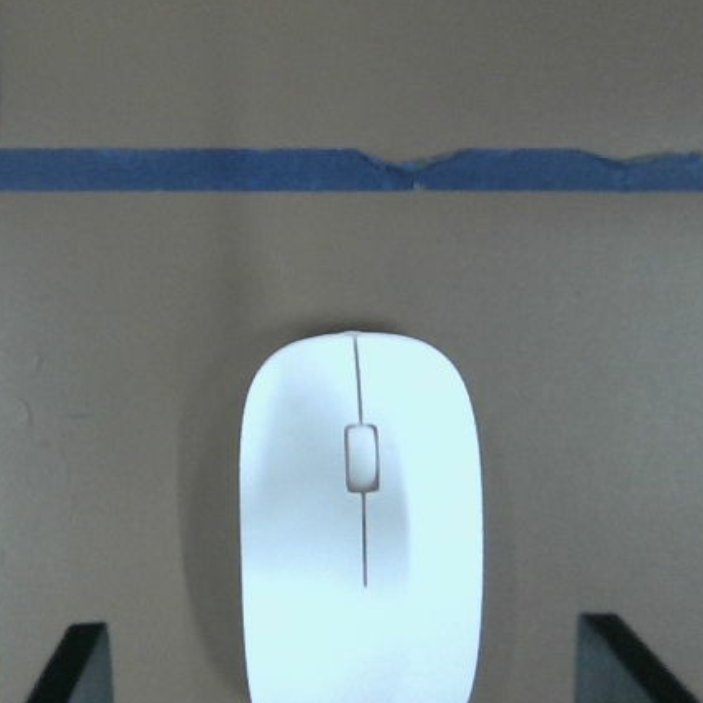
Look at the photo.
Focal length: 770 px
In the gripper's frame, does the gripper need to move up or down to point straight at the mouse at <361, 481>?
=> up
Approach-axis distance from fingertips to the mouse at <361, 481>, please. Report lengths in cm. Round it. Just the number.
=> 2
